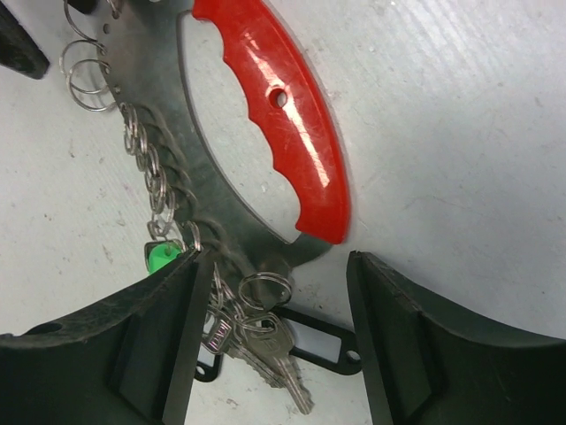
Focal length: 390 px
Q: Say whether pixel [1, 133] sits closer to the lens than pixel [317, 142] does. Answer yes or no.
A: No
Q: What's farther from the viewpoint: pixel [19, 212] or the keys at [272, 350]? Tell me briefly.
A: Farther: pixel [19, 212]
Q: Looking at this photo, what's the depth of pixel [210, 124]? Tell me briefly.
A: It's 16.4cm away.
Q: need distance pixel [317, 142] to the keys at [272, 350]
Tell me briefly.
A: Close to 9.5cm.
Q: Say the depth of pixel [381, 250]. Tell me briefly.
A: Maybe 14.6cm.
